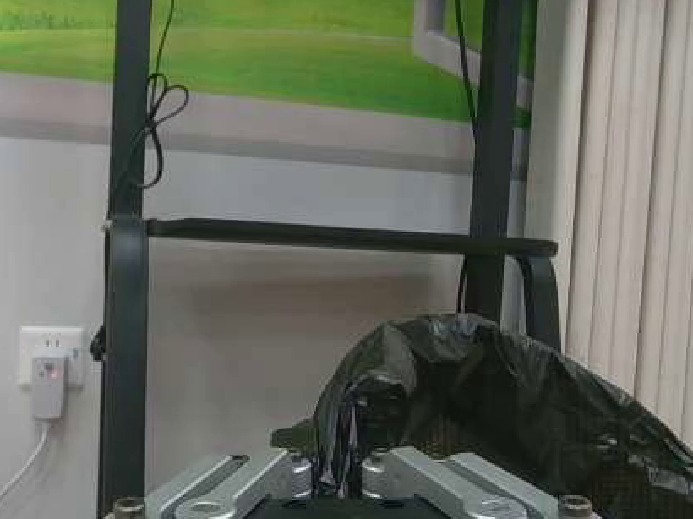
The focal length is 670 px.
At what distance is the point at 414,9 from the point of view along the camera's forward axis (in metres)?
1.053

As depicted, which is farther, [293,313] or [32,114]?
[293,313]

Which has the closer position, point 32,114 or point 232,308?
point 32,114

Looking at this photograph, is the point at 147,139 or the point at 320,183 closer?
the point at 147,139

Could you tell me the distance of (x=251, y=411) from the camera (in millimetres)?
986

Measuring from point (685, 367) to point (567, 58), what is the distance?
508mm

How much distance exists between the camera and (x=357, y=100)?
3.370 ft

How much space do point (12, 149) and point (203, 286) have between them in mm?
317

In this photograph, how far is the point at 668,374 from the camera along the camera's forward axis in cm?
105.6

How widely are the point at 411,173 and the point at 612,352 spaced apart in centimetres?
40.5

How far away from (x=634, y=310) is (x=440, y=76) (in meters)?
0.465

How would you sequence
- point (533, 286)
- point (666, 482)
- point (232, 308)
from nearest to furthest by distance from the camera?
point (666, 482)
point (533, 286)
point (232, 308)

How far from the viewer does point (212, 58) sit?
37.39 inches

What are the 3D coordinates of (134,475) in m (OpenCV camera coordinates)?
(-0.214, 0.219, 0.648)

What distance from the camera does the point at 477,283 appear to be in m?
0.983

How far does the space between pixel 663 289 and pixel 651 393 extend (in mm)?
159

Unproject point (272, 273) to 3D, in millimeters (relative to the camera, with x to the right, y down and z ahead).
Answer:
(-111, 21, 990)

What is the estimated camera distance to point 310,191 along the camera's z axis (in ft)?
3.305

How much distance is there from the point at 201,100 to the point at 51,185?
24.0 centimetres

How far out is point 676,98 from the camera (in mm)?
1047

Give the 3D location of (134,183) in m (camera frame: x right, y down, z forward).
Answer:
(-0.254, -0.091, 0.782)

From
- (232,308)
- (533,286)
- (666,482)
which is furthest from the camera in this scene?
(232,308)

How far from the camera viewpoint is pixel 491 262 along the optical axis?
0.975 metres
